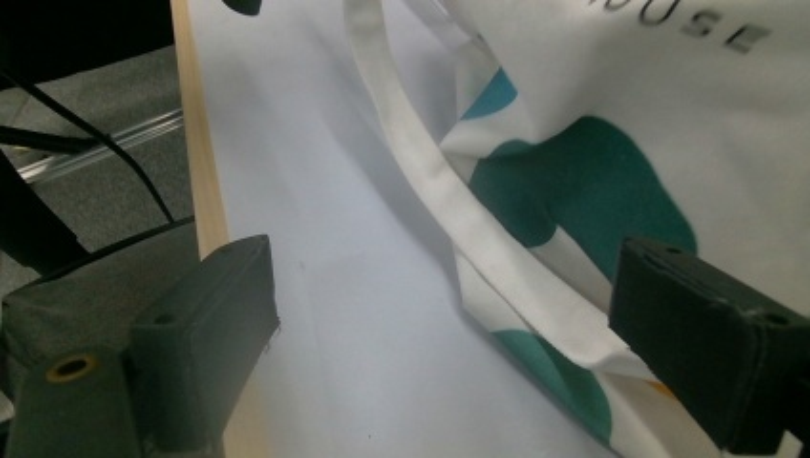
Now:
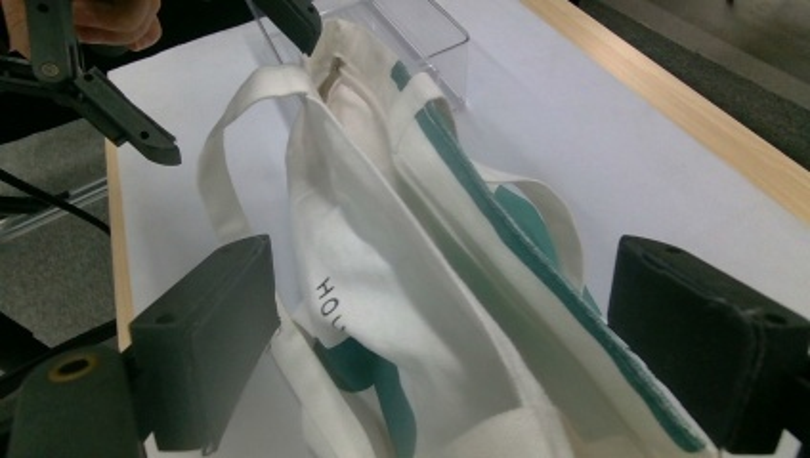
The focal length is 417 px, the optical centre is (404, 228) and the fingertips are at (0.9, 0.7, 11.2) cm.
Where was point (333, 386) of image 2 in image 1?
[505, 233]
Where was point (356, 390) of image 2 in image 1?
[532, 245]
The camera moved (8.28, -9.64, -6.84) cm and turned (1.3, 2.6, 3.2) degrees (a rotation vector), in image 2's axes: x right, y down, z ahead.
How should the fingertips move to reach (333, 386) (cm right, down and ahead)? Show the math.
Same point in image 1: (505, 233)
Lens distortion: small
Without the rotation = (505, 233) rotated by (-1.3, -2.6, -3.2) degrees = (486, 237)
Disparity in x = 486 − 333 = 153 px
Pixels from centre = 486 − 404 = 82 px
Depth = (focal length × move right − pixels from centre × move ahead) / disparity = (417 × 8.28 − 82 × (-6.84)) / 153 = (3452.76 − (-560.88)) / 153 = 4013.64 / 153 = 26.2 cm
Right of the camera = (x − centre x) × depth / focal length = (333 − 404) × 26.2 / 417 = -4.5 cm
Down from the camera = (y − centre y) × depth / focal length = (386 − 228) × 26.2 / 417 = 9.9 cm
Offset = (right, down, depth) − fingertips = (-4.5, 9.9, 26.2) − (0.9, 0.7, 11.2) = (-5.4, 9.2, 15.0) cm
If I closed now, would that point be between the fingertips? no
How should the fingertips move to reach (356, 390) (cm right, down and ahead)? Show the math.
Same point in image 1: (532, 245)
Lens distortion: small
Without the rotation = (532, 245) rotated by (-1.3, -2.6, -3.2) degrees = (513, 248)
Disparity in x = 513 − 356 = 157 px
Pixels from centre = 513 − 404 = 109 px
Depth = (focal length × move right − pixels from centre × move ahead) / disparity = (417 × 8.28 − 109 × (-6.84)) / 157 = (3452.76 − (-745.56)) / 157 = 4198.32 / 157 = 26.7 cm
Right of the camera = (x − centre x) × depth / focal length = (356 − 404) × 26.7 / 417 = -3.1 cm
Down from the camera = (y − centre y) × depth / focal length = (390 − 228) × 26.7 / 417 = 10.4 cm
Offset = (right, down, depth) − fingertips = (-3.1, 10.4, 26.7) − (0.9, 0.7, 11.2) = (-4.0, 9.7, 15.5) cm
If I closed now, would that point be between the fingertips? no
